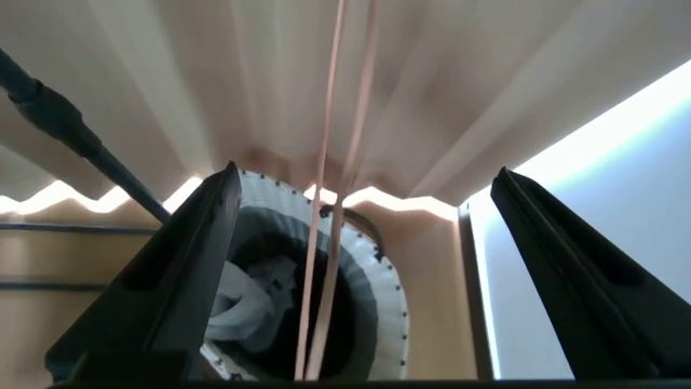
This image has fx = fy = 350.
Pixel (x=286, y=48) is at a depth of 52.4 cm.
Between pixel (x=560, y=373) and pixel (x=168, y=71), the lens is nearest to pixel (x=168, y=71).
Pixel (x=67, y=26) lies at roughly 43.8 cm from the camera.
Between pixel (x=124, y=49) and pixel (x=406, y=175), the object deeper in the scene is pixel (x=406, y=175).
